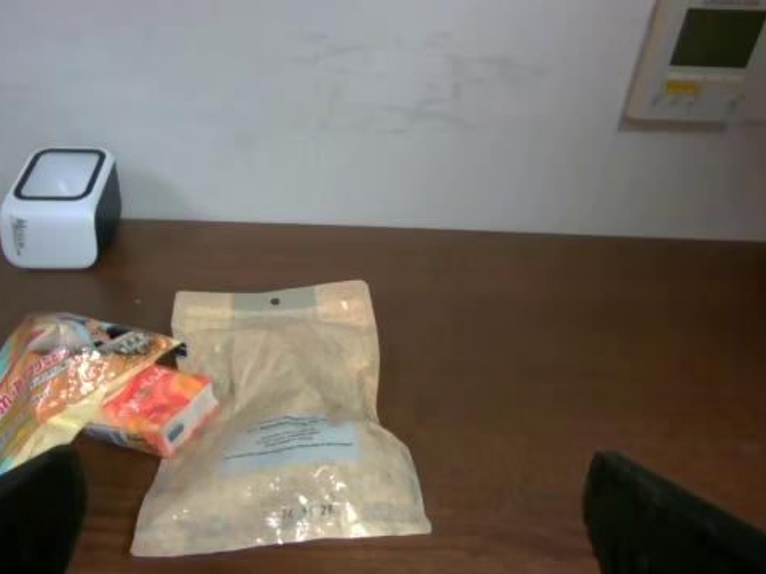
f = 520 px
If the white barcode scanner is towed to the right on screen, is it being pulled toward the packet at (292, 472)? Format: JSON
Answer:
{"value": "yes"}
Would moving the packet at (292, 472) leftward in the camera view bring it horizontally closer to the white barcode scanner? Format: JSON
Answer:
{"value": "yes"}
